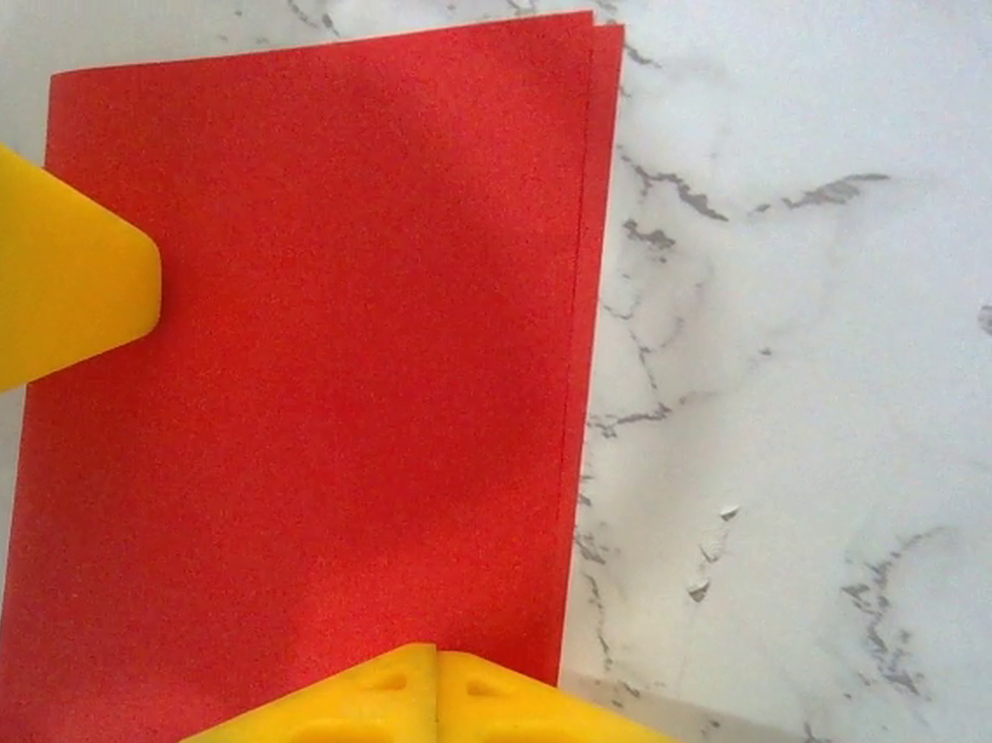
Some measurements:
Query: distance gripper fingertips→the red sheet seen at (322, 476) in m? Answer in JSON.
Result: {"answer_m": 0.034}
